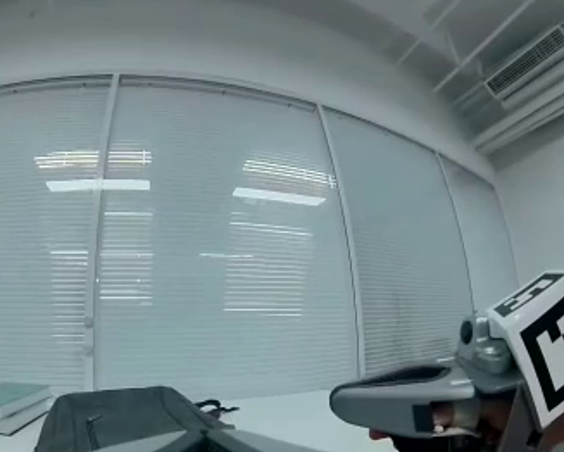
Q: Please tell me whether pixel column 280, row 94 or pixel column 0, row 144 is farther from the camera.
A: pixel column 280, row 94
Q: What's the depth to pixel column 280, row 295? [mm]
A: 1030
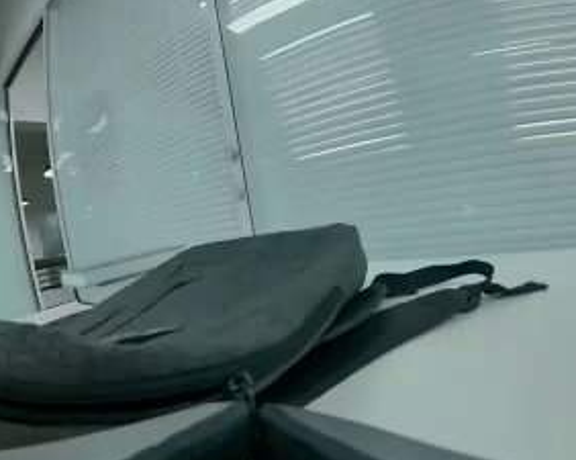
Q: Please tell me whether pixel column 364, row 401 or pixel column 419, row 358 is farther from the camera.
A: pixel column 419, row 358
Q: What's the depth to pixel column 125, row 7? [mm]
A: 918
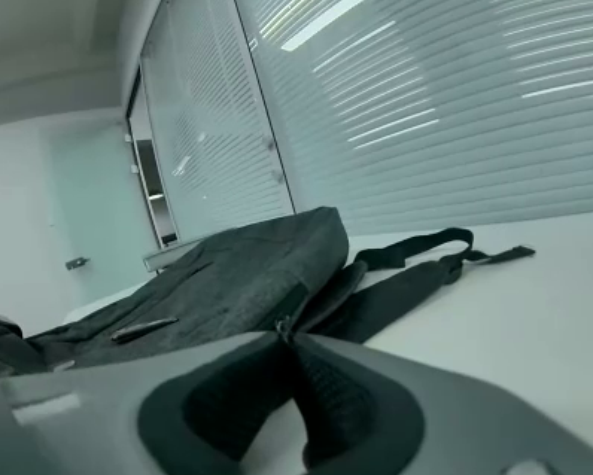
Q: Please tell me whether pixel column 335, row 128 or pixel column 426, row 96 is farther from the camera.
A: pixel column 335, row 128
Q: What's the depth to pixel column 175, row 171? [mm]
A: 1186
